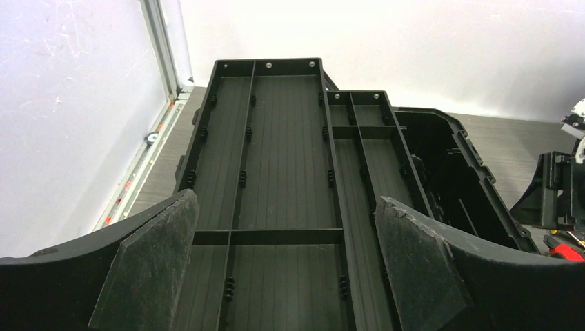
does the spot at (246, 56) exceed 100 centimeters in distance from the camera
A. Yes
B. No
B
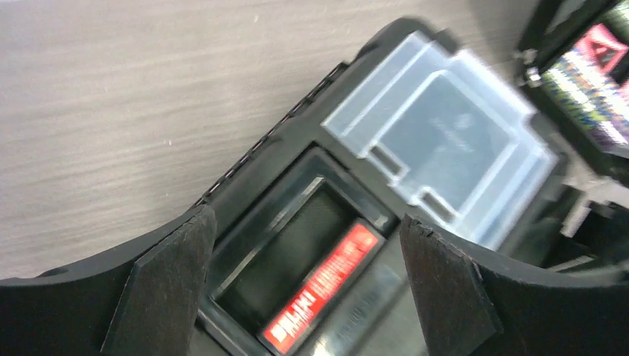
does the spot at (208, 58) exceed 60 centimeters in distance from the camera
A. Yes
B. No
B
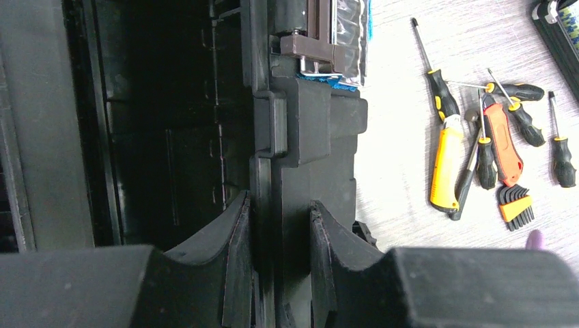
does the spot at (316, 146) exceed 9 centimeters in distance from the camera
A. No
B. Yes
B
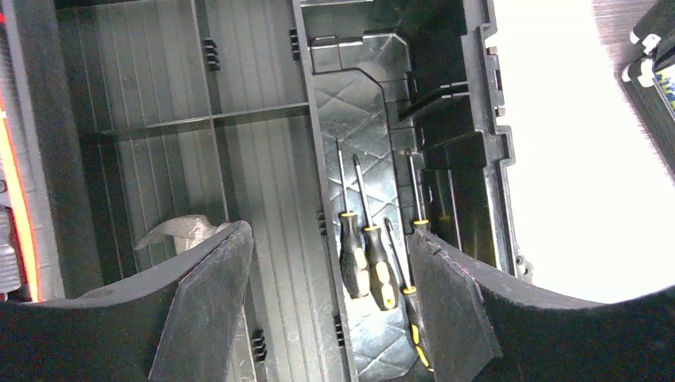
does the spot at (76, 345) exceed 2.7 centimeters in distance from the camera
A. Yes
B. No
A
